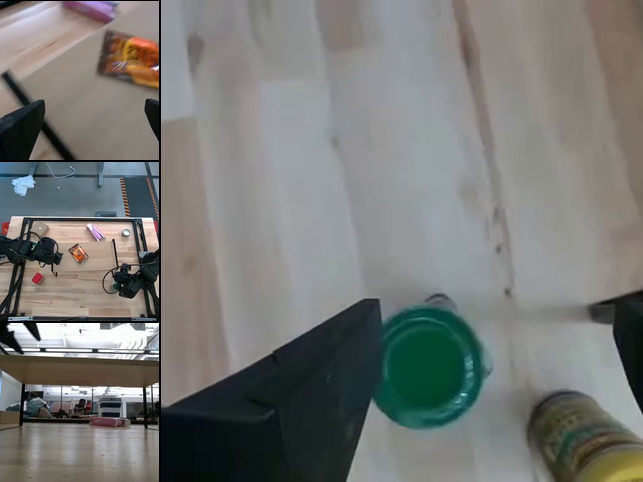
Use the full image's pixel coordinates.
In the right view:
what correction lines the end effector up with the green-lidded jar near (426, 366)? horizontal and vertical
Give it in inches.
0.9 inches left and 1.6 inches down
From this vantage point, how far off is the green-lidded jar near (426, 366)? Give it in inches.
Approx. 6.2 inches
Measure how far the yellow jar near (591, 436) sits above or below the gripper's centerline in the wrist view. Give it in inches.
3.6 inches down
Along the approach direction, how far is the yellow jar near (591, 436) past the fingertips? Give it in inches.
Approx. 2.1 inches
The yellow jar near (591, 436) is to the right of the end effector, true? Return a boolean.
True
